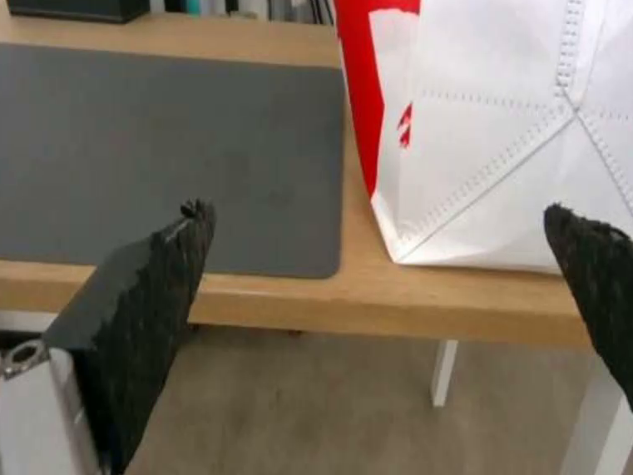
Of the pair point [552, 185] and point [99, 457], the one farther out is point [552, 185].
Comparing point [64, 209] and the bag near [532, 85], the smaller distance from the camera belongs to the bag near [532, 85].
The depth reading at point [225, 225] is 350 mm.
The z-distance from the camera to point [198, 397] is 1243 mm.
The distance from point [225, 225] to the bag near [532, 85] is 246 mm.
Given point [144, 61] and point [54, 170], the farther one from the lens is point [144, 61].
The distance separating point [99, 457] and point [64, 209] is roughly 334 mm.
